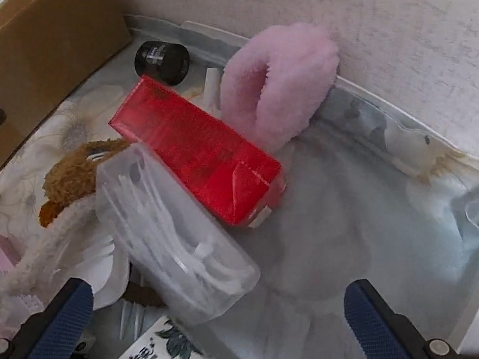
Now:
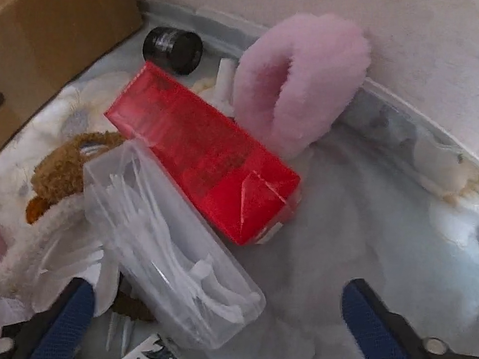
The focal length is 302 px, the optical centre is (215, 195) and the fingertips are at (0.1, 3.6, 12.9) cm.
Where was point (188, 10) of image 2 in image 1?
[173, 24]
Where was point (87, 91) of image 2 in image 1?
[83, 105]
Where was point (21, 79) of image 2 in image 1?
[21, 96]
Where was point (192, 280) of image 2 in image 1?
[196, 260]
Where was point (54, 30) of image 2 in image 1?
[49, 49]
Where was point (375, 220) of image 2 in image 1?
[356, 202]
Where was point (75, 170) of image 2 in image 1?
[84, 175]
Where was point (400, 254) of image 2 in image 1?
[381, 231]
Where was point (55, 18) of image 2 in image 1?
[50, 38]
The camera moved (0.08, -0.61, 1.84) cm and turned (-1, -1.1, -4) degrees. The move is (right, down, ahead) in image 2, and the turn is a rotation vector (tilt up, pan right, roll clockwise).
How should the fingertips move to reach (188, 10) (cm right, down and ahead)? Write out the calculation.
In image 1: (173, 24)
Lens distortion: too large to triangulate
Depth by eye: about 20.1 cm
Right of the camera: about -2.1 cm
Down from the camera: about -14.3 cm
From the fingertips = (right, down, depth) - fingertips = (-2.1, -14.3, 20.1) - (0.1, 3.6, 12.9) = (-2.2, -17.9, 7.2) cm
Would closing now pinch that exact spot? no
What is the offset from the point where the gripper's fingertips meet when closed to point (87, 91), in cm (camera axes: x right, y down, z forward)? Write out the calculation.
In image 1: (83, 105)
Lens distortion: too large to triangulate
Depth by eye: about 23.8 cm
Right of the camera: about -11.3 cm
Down from the camera: about -9.2 cm
From the fingertips = (right, down, depth) - fingertips = (-11.3, -9.2, 23.8) - (0.1, 3.6, 12.9) = (-11.4, -12.8, 10.9) cm
Would closing now pinch that exact spot? no
